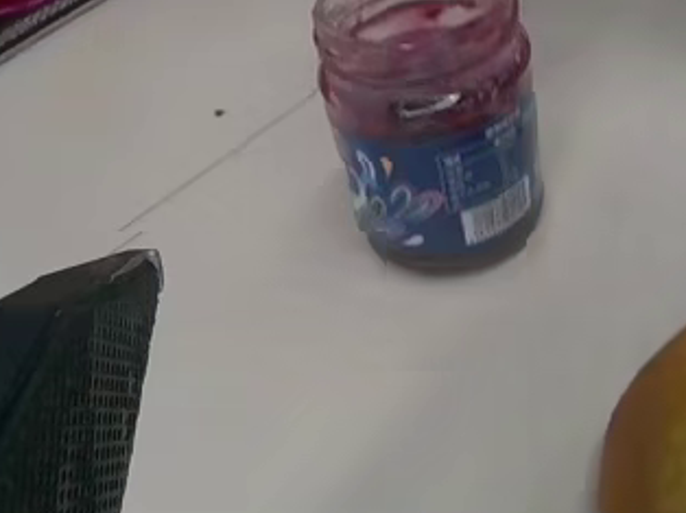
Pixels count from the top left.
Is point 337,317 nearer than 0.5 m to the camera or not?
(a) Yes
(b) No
a
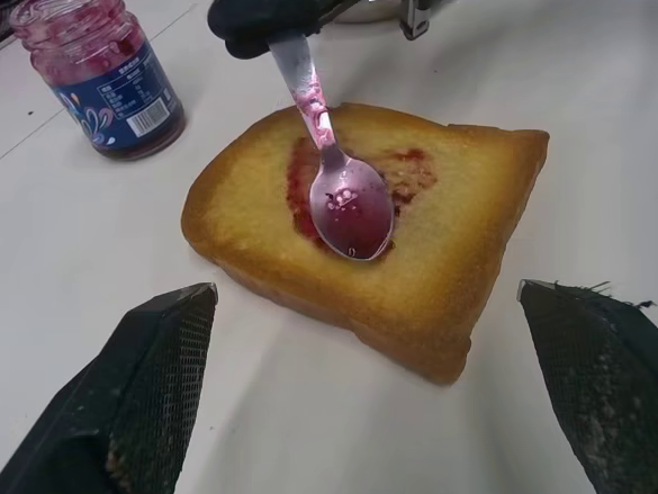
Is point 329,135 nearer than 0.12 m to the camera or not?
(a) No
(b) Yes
a
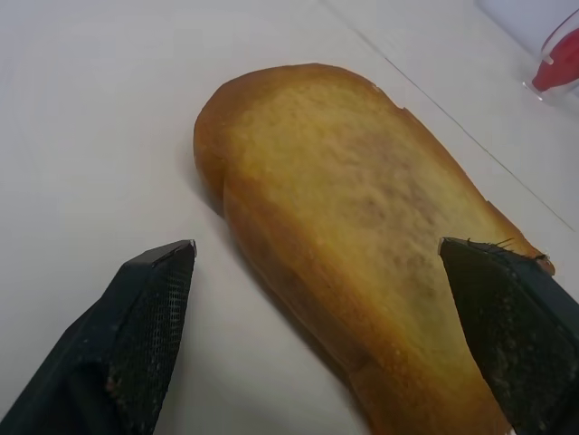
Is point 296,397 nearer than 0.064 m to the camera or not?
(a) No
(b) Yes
a
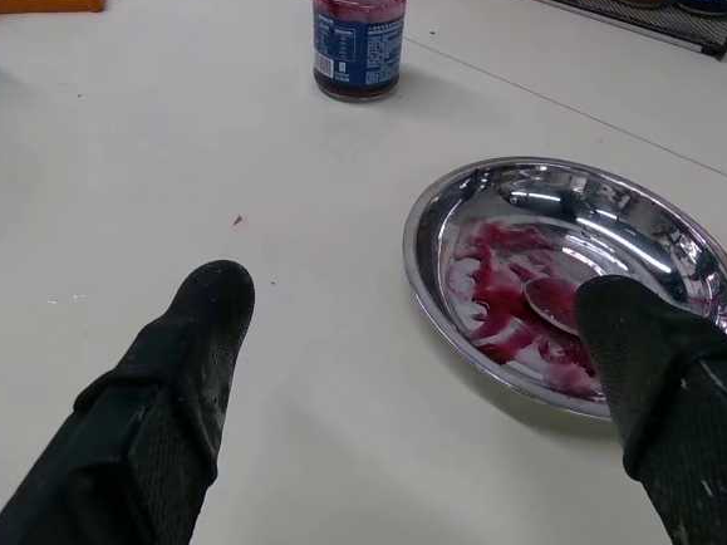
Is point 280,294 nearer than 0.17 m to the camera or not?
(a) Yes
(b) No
b
